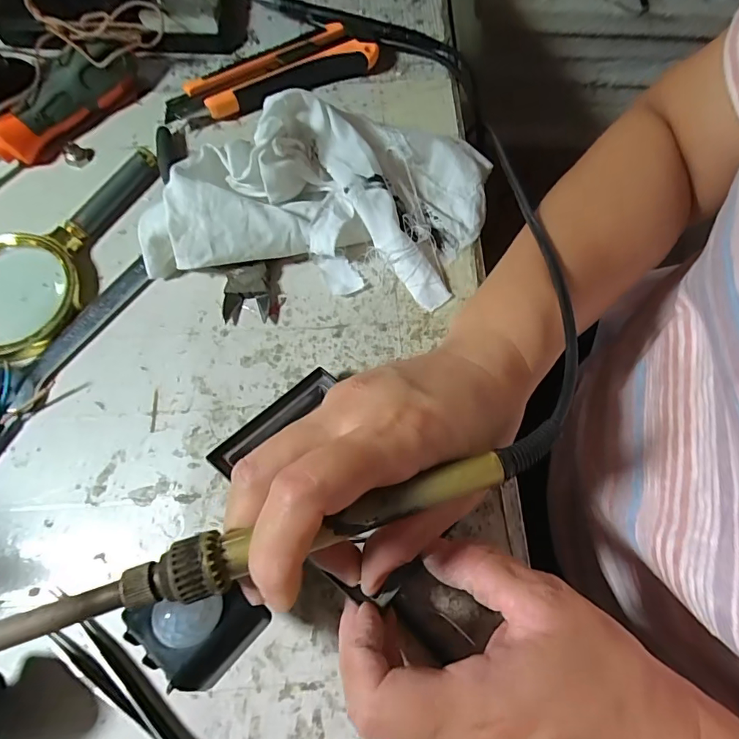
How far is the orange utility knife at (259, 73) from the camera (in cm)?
31.5
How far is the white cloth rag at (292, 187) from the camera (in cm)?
27.2
